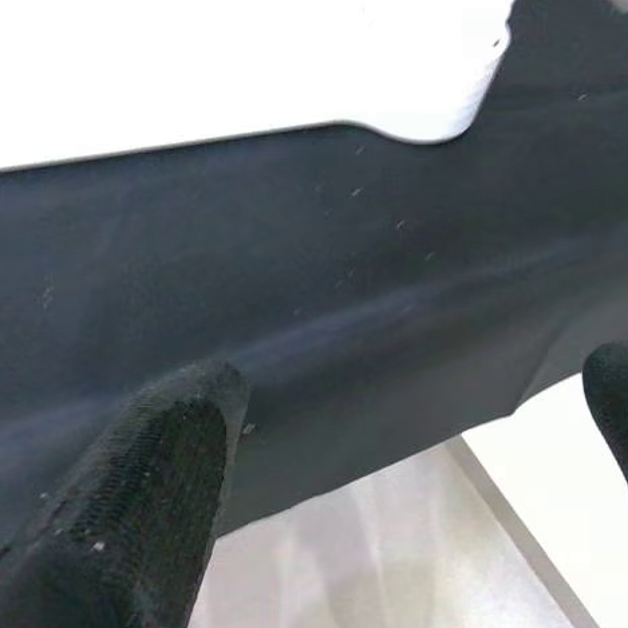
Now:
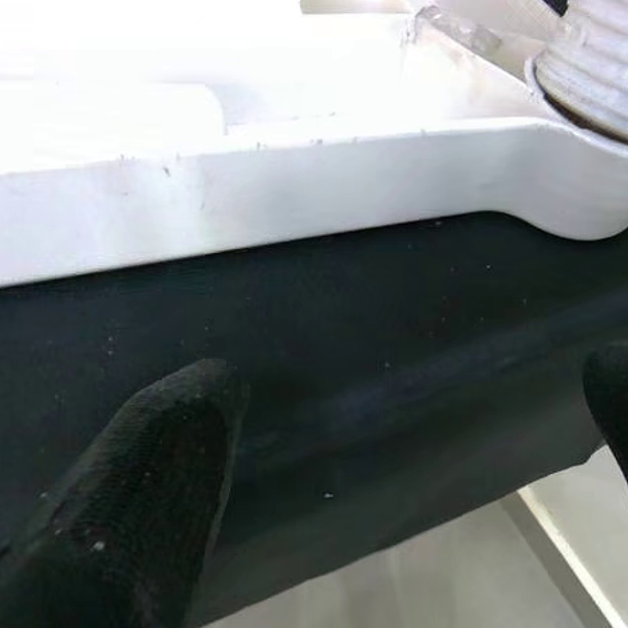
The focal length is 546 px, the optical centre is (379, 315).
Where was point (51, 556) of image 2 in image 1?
on the gripper
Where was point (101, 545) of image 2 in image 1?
on the gripper
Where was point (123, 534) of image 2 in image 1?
on the gripper
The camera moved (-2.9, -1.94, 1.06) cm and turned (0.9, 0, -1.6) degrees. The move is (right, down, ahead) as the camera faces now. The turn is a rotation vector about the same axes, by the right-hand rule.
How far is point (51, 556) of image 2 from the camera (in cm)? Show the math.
Same point in image 1: it moves with the camera, so can't triangulate
Depth ~ 5.6 cm
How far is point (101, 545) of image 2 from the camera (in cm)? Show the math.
Same point in image 1: it moves with the camera, so can't triangulate
Depth ~ 5.8 cm
